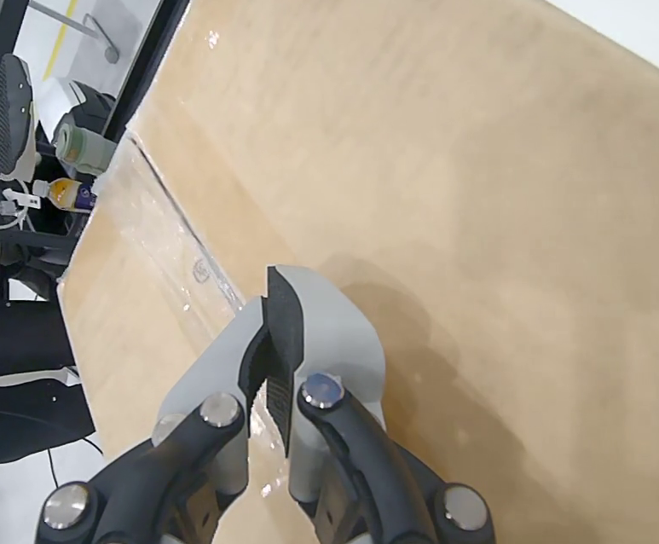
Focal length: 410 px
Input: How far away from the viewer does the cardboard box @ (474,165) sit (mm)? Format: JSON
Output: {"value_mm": 107}
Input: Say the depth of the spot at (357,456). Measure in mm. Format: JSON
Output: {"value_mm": 71}
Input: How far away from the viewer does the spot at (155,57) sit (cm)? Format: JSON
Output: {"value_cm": 80.7}
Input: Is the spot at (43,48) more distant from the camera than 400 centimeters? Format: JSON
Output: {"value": false}
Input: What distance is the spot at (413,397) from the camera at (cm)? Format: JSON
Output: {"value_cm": 10.7}
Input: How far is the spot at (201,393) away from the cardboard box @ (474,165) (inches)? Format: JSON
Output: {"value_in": 3.3}
